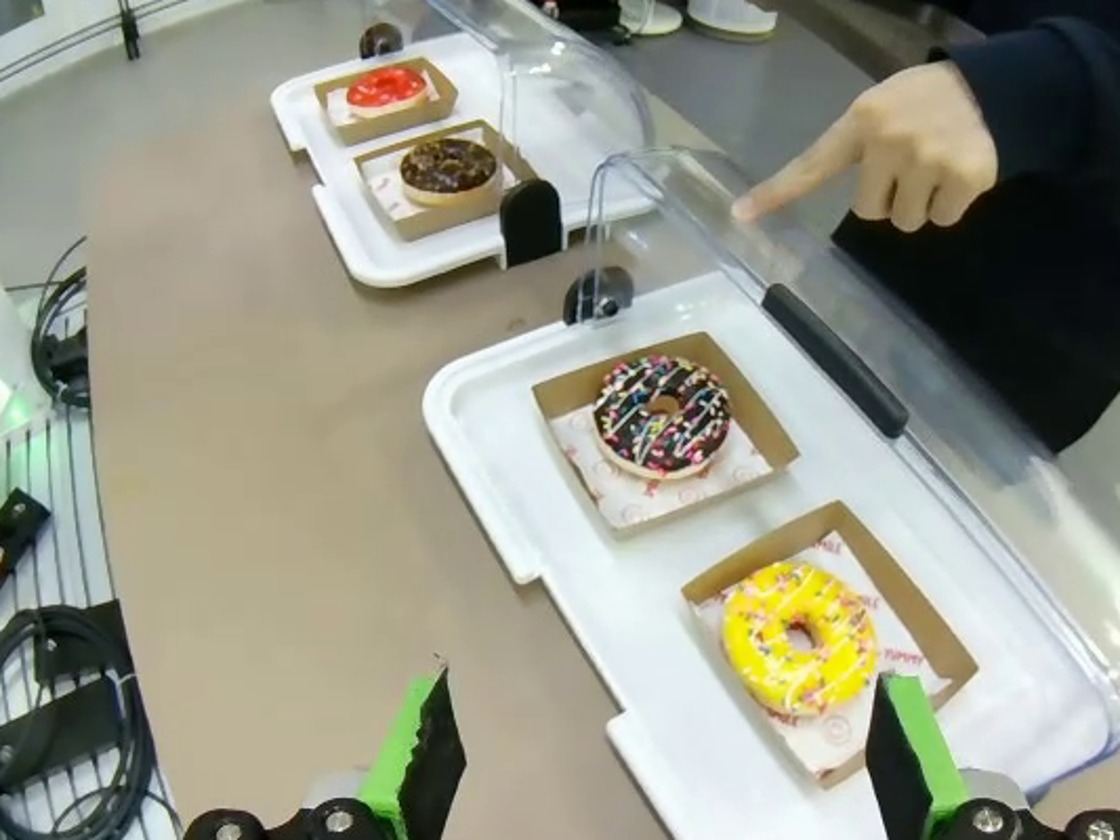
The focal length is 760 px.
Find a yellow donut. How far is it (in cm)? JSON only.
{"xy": [795, 681], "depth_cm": 40.8}
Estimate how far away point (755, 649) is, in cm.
41.7
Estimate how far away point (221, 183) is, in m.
0.682
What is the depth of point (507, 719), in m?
0.418
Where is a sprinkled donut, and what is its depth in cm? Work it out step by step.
Pixel: (662, 408)
Endpoints: (593, 416), (730, 416)
Size in the image = 730 - 593 = 137 px
Physical size ≈ 9.1 cm
Depth = focal length * physical size / size in the image = 760 * 9.1 / 137 = 50.5 cm
